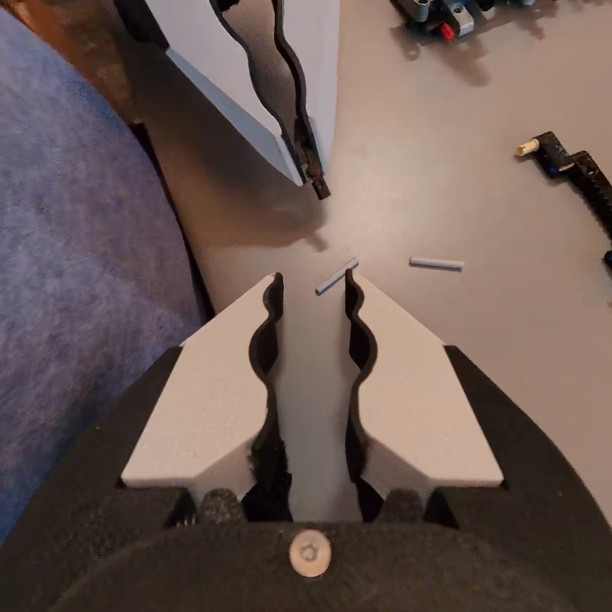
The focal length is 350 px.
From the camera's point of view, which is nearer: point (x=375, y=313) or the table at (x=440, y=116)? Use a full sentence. Comparing point (x=375, y=313) with the table at (x=440, y=116), the nearer to the camera is point (x=375, y=313).
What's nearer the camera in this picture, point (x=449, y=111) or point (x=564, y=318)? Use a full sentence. Between point (x=449, y=111) and point (x=564, y=318), the one closer to the camera is point (x=564, y=318).
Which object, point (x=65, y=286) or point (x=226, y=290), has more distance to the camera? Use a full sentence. Of point (x=65, y=286) and point (x=226, y=290), the one sitting further away is point (x=226, y=290).
